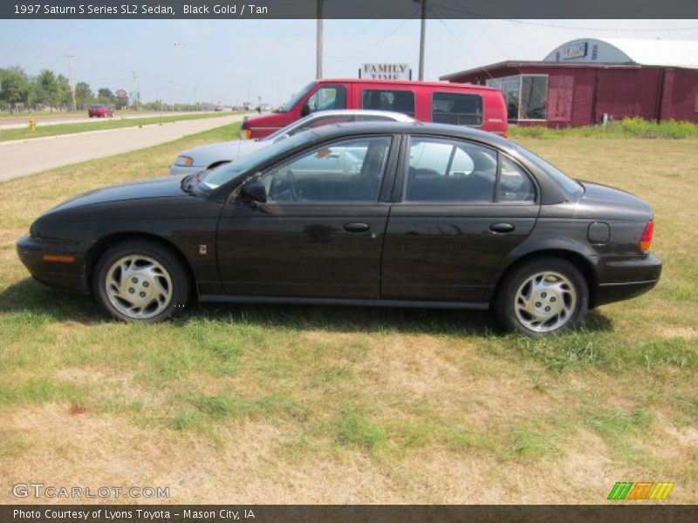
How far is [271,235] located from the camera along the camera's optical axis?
428 centimetres

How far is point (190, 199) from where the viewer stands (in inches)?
174

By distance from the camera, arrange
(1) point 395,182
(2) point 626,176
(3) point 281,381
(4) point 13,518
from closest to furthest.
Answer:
(4) point 13,518, (3) point 281,381, (1) point 395,182, (2) point 626,176

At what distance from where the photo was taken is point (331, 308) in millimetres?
4930

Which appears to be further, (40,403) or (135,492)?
(40,403)

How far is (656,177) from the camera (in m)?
14.1

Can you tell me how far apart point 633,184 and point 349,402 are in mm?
11351

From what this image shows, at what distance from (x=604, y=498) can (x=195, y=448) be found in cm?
197

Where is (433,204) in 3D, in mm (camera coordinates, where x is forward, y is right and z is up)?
(4332, 609, 413)

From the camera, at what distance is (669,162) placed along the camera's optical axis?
17.7 m

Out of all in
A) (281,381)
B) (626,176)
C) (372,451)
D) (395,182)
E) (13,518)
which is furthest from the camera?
(626,176)

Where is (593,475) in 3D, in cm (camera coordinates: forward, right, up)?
(293, 120, -105)

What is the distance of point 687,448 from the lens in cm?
318

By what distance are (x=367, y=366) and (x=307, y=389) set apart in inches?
20.3

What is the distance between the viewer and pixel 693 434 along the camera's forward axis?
3316mm

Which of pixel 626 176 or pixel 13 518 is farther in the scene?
pixel 626 176

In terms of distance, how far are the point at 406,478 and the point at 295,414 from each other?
0.78 meters

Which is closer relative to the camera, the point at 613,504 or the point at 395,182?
the point at 613,504

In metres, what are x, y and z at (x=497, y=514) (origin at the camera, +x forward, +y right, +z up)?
(2.63, 0.65, -1.11)

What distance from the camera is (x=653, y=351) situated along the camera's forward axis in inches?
167

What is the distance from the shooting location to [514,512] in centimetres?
265

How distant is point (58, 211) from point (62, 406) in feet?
5.83

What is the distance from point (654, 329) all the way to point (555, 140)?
2347cm
